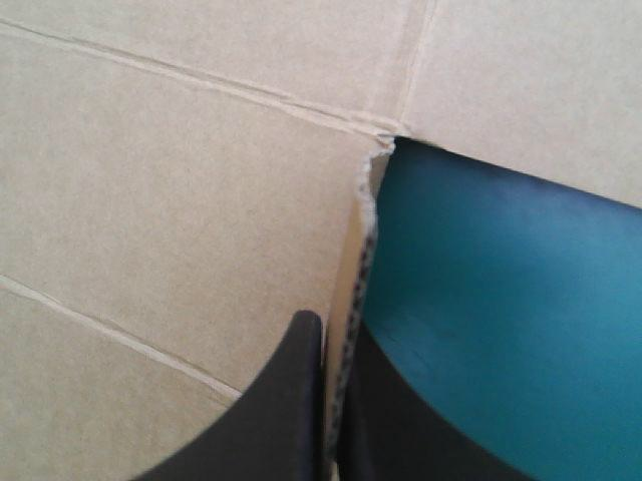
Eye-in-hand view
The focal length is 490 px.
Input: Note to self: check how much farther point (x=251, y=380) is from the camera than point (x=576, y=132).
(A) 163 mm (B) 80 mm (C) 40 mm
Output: C
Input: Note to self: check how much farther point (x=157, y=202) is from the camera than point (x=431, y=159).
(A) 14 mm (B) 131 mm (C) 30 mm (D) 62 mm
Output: C
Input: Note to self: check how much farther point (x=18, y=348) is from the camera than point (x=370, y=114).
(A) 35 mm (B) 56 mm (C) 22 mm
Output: B
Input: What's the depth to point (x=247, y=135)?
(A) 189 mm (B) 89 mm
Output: A
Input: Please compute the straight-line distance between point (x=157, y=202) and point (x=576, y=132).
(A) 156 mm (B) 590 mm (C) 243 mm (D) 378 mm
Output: A
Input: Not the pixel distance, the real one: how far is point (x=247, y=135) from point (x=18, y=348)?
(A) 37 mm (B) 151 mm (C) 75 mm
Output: B
